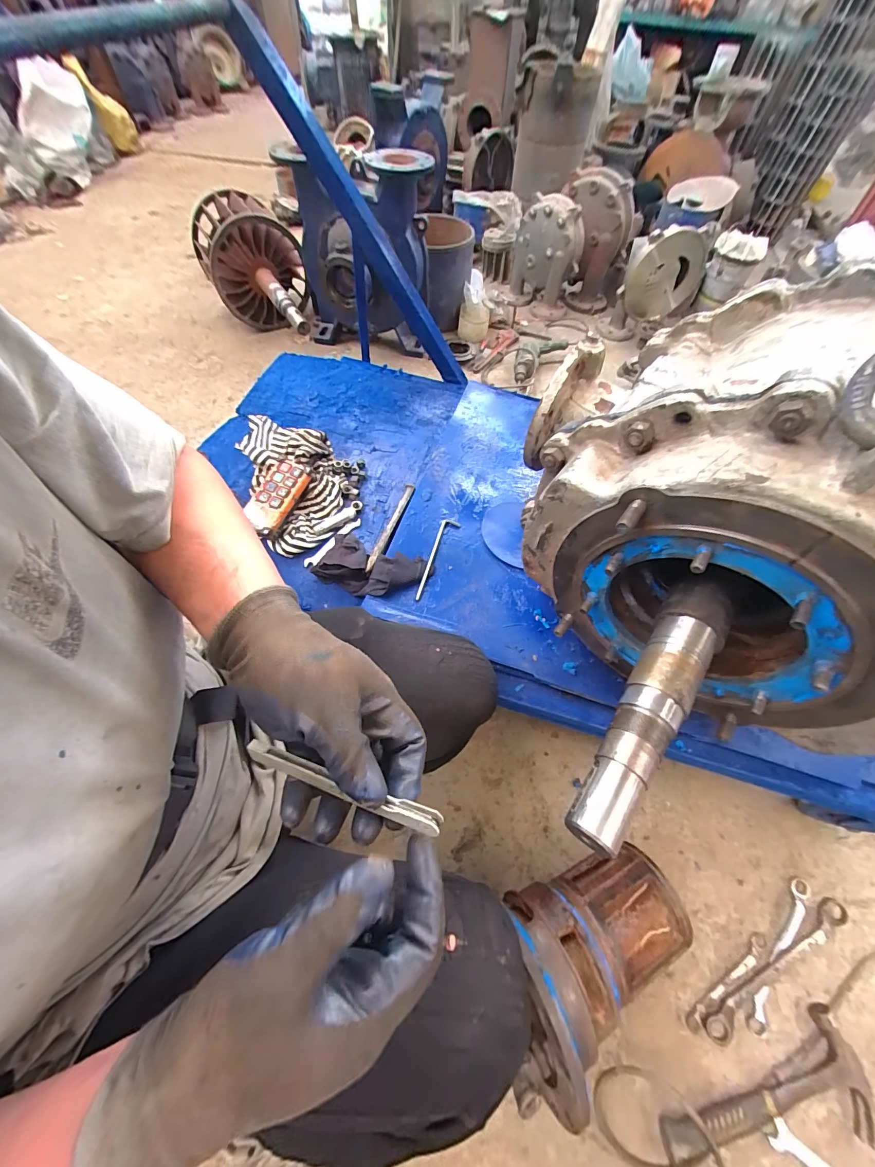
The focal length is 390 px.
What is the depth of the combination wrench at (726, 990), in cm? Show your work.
Edges: (754, 933), (706, 1032)
Physical span across the view ≈ 17.9 cm
Span in pixels = √((754 - 706)² + (1032 - 933)²) = 110 px
Depth = focal length × physical span / span in pixels = 390 × 17.9 / 110 = 63.5 cm
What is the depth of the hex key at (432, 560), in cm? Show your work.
Edges: (457, 521), (414, 600)
Physical span across the view ≈ 16.8 cm
Span in pixels = √((457 - 414)² + (600 - 521)²) = 90 px
Depth = focal length × physical span / span in pixels = 390 × 16.8 / 90 = 72.8 cm
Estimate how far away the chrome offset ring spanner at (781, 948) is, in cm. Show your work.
Edges: (805, 881), (752, 1032)
Physical span across the view ≈ 26.7 cm
Span in pixels = √((805 - 752)² + (1032 - 881)²) = 160 px
Depth = focal length × physical span / span in pixels = 390 × 26.7 / 160 = 65.1 cm
